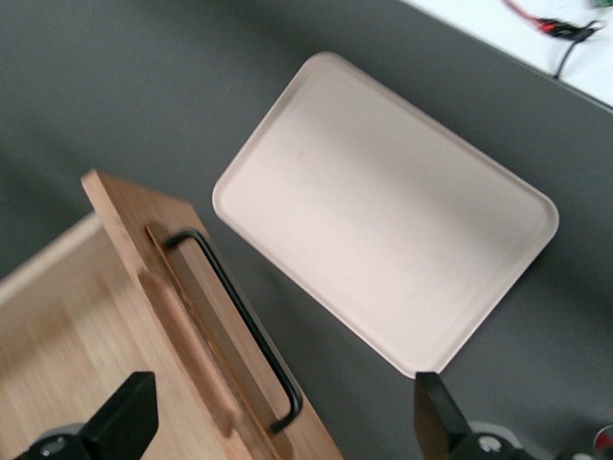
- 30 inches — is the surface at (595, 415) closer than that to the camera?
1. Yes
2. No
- 1
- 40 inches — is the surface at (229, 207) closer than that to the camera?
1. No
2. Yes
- 2
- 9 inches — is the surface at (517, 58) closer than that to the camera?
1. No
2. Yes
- 1
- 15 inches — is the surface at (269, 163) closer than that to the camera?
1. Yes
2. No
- 2
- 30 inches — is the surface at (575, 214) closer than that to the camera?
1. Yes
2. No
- 1
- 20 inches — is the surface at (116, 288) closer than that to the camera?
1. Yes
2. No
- 1
